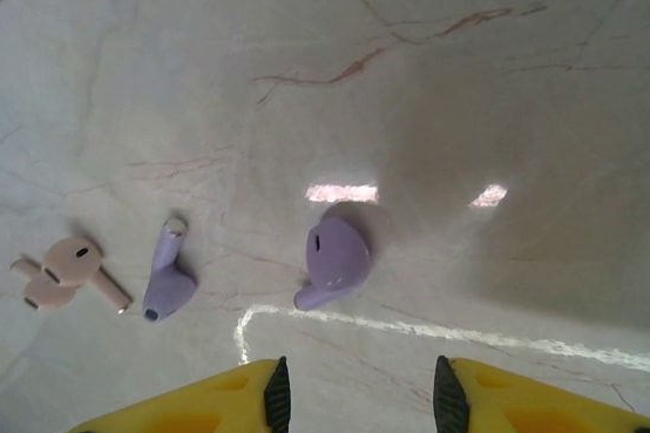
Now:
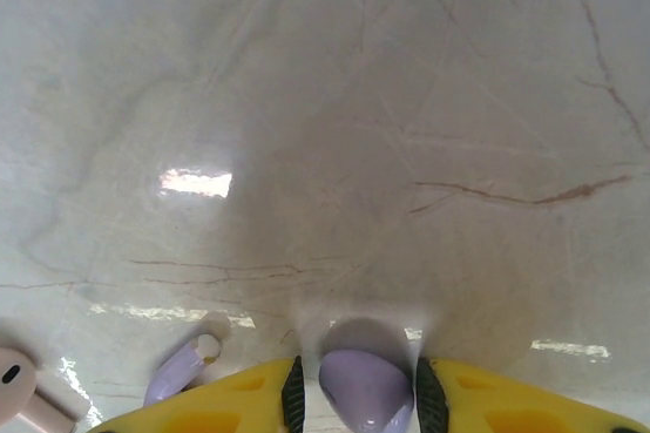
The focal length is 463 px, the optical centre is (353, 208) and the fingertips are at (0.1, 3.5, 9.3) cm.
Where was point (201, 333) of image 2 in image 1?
[175, 219]
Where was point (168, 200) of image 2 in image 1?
[132, 116]
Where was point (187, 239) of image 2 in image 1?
[148, 144]
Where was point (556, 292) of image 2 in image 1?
[377, 161]
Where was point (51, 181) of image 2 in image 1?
[77, 112]
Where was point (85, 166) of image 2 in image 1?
[88, 98]
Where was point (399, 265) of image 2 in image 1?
[266, 148]
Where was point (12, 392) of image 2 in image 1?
[83, 265]
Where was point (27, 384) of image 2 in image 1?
[94, 262]
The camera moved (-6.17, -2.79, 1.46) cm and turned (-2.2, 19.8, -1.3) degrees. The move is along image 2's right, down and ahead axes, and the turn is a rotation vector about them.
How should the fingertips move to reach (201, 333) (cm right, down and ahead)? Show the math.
In image 1: (175, 219)
Lens distortion: small
Corrected for the turn = (175, 219) rotated by (2.2, -19.8, 1.3) degrees = (-47, 194)
Shift in x = -47 - 201 = -248 px
Pixels from centre = -47 - 353 = -400 px
Depth = (focal length * move right - pixels from centre * move ahead) / shift = (463 * (-6.17) - (-400) * 1.46) / (-248) = (-2856.71 - (-584)) / (-248) = -2272.71 / (-248) = 9.2 cm
Right of the camera = (x - centre x) * depth / focal length = (201 - 353) * 9.2 / 463 = -3.0 cm
Down from the camera = (y - centre y) * depth / focal length = (333 - 208) * 9.2 / 463 = 2.5 cm
From the fingertips = (right, down, depth) - fingertips = (-3.0, 2.5, 9.2) - (0.1, 3.5, 9.3) = (-3.1, -1.0, -0.1) cm
Would closing now pinch that exact spot? maybe
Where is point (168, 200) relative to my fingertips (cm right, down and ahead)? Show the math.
In image 1: (132, 116)
Lens distortion: small
Corrected for the turn = (132, 116) rotated by (2.2, -19.8, 1.3) degrees = (-116, 59)
Shift in x = -116 - 168 = -284 px
Pixels from centre = -116 - 353 = -469 px
Depth = (focal length * move right - pixels from centre * move ahead) / shift = (463 * (-6.17) - (-469) * 1.46) / (-284) = (-2856.71 - (-684.74)) / (-284) = -2171.97 / (-284) = 7.6 cm
Right of the camera = (x - centre x) * depth / focal length = (168 - 353) * 7.6 / 463 = -3.0 cm
Down from the camera = (y - centre y) * depth / focal length = (200 - 208) * 7.6 / 463 = -0.1 cm
From the fingertips = (right, down, depth) - fingertips = (-3.0, -0.1, 7.6) - (0.1, 3.5, 9.3) = (-3.1, -3.6, -1.7) cm
Would closing now pinch that exact spot? no
